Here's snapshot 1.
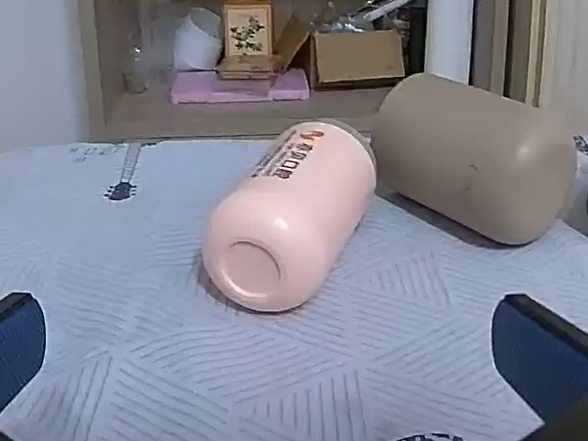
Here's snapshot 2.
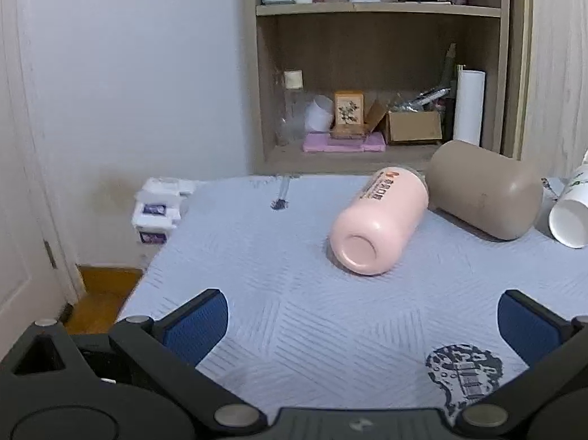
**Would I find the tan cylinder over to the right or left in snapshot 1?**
right

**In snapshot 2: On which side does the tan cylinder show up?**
right

